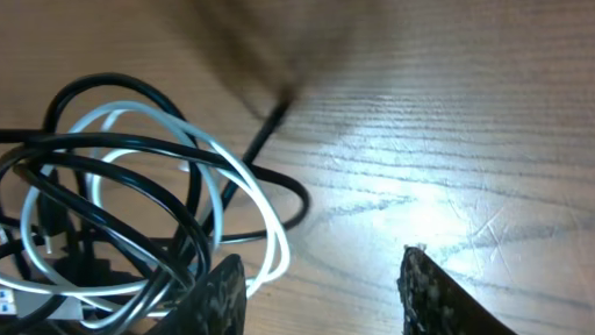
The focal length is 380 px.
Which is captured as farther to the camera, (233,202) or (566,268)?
(233,202)

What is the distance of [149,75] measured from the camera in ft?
0.853

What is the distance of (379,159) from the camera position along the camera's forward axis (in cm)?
22.3

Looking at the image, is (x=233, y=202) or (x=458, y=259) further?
(x=233, y=202)

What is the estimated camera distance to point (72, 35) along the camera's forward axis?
0.271 meters

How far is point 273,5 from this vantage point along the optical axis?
0.209m

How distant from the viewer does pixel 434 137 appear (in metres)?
0.206

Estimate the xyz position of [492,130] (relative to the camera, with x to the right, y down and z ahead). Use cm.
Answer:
(10.3, -1.9, 19.3)

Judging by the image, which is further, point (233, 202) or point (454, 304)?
point (233, 202)

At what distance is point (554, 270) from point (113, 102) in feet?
0.963

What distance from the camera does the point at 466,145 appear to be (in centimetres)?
20.1

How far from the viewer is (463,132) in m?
0.199

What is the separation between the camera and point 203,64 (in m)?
0.241

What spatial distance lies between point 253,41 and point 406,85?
9.2 centimetres

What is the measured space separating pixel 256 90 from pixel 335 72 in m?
0.053

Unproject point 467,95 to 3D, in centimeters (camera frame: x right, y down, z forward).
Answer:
(8.9, -3.7, 19.0)
